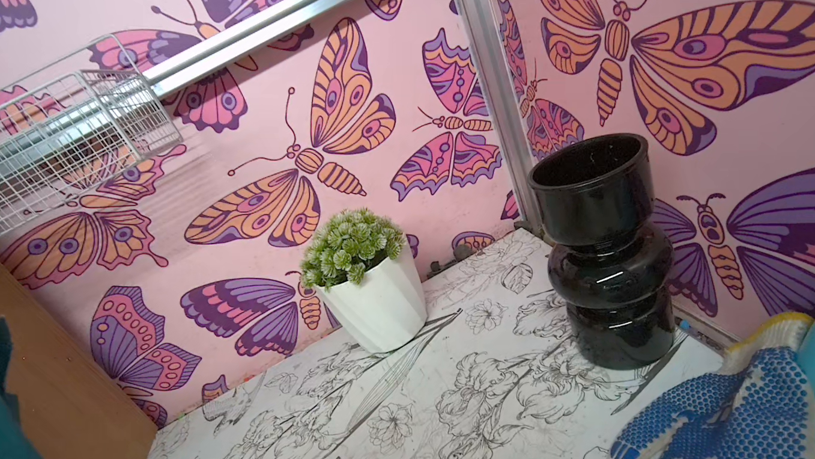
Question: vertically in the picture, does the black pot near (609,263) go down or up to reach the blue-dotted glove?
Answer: down

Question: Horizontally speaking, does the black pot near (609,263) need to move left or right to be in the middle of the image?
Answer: left

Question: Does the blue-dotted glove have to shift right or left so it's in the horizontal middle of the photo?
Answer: left

